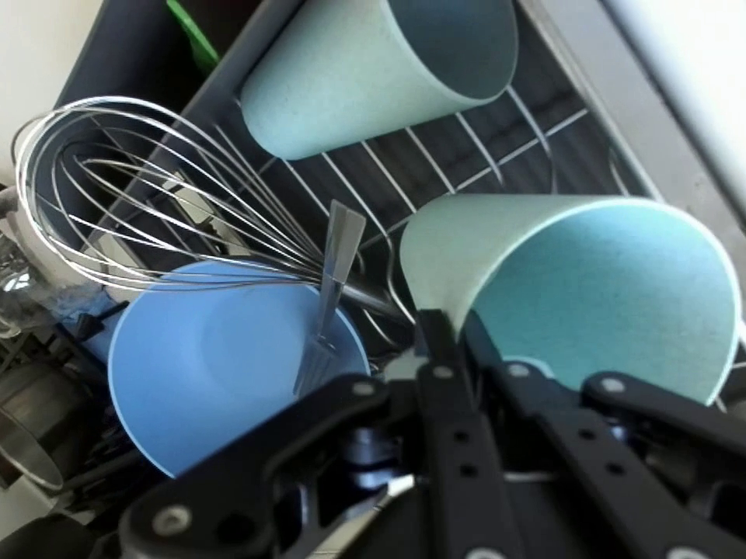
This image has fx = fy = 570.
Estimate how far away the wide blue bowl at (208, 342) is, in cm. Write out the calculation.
Real size ≈ 12.8 cm
Edge pixels: (109, 380), (294, 379)
Apparent size = √((294 - 109)² + (380 - 379)²) = 185 px
Distance from the camera = focal length · real size / apparent size = 570 · 12.8 / 185 = 39.4 cm
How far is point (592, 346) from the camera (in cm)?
20.3
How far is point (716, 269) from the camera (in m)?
0.158
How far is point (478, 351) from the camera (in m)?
0.141
